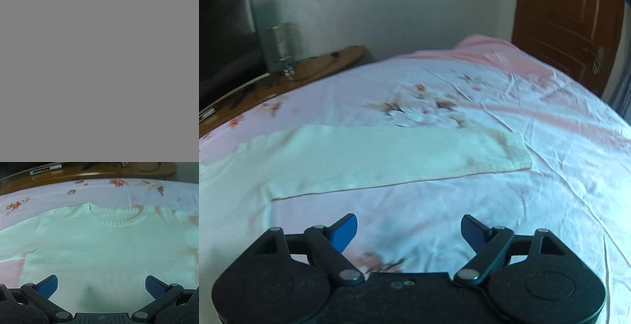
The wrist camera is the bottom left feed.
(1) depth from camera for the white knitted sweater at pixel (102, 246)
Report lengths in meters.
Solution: approx. 0.263 meters
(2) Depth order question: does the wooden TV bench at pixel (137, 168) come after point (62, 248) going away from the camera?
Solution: yes
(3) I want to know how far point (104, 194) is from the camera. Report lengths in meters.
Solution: approx. 0.403 meters
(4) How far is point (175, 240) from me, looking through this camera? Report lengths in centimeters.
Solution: approx. 25.5 centimeters
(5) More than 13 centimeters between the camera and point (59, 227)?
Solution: yes
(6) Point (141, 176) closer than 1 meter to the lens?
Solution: yes
